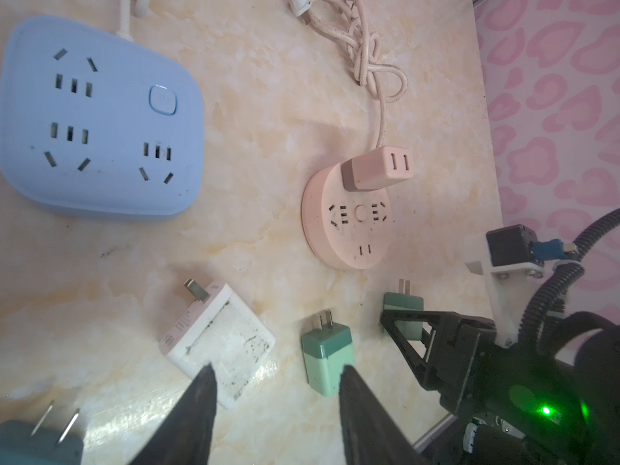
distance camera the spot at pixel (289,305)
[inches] 9.1 inches
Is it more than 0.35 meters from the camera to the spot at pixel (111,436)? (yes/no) No
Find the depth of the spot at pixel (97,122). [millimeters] 127 millimeters
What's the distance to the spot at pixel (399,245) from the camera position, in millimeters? 342 millimeters
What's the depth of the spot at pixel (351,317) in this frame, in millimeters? 277 millimeters
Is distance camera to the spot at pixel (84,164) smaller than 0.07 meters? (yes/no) No
